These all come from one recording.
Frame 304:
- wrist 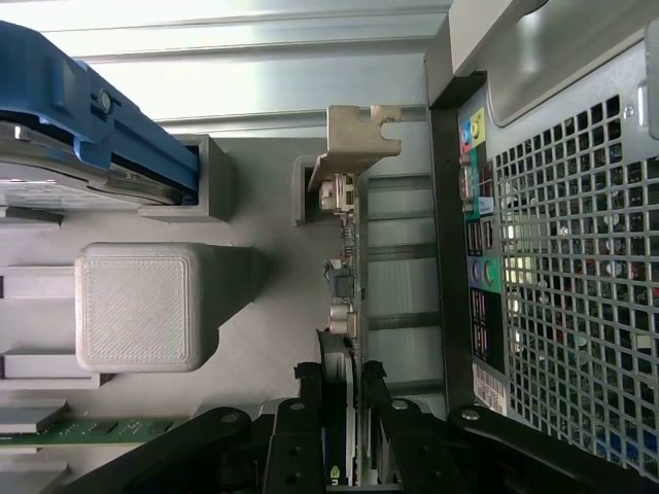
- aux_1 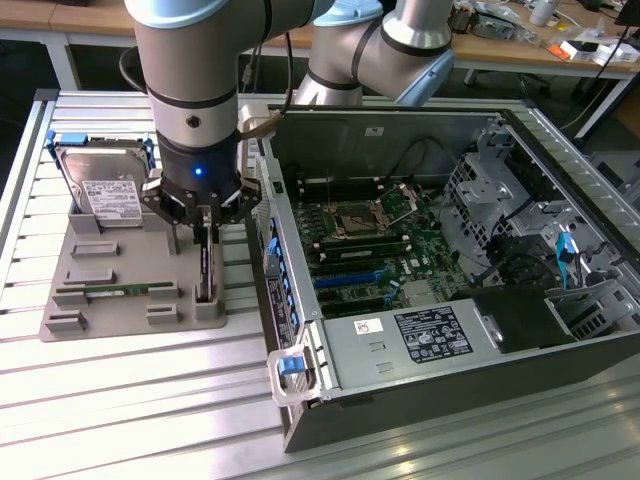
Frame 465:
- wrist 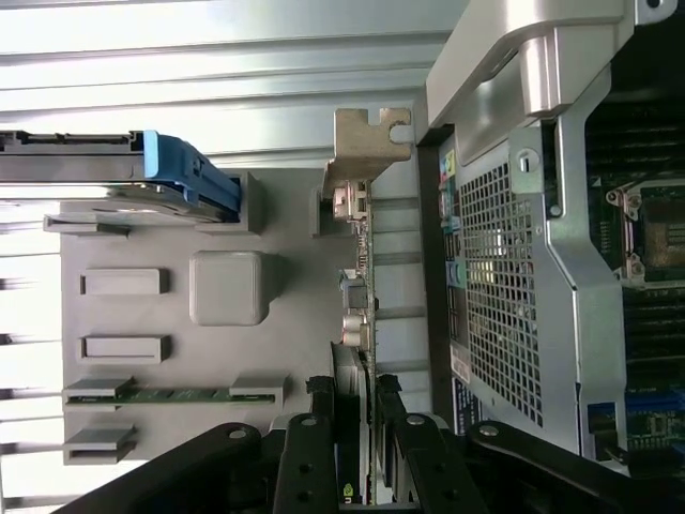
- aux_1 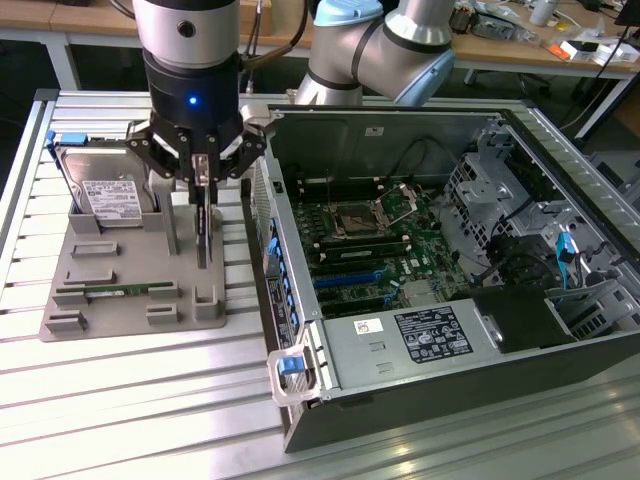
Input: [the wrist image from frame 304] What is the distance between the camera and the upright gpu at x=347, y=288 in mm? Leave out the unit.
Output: 157
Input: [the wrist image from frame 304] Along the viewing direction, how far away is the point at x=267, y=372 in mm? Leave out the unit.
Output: 226
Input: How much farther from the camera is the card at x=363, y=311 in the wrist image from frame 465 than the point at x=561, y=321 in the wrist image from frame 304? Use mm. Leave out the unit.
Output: 24
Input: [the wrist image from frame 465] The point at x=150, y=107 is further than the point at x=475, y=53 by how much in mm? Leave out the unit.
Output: 133
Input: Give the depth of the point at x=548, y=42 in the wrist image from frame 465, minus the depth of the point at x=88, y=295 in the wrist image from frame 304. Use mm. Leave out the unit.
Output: 56
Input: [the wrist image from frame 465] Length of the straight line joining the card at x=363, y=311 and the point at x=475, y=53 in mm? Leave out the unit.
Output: 114
